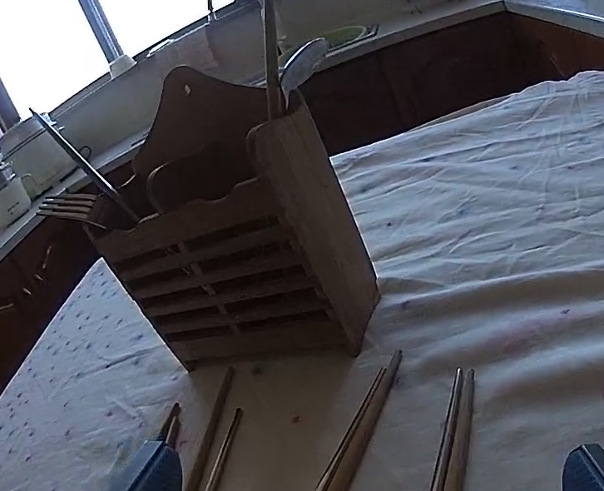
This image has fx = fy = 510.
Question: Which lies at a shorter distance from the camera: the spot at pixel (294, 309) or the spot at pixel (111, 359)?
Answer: The spot at pixel (294, 309).

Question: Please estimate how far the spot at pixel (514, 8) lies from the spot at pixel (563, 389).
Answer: 43.8 inches.

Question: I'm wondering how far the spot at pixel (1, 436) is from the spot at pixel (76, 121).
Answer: 76.7 inches.

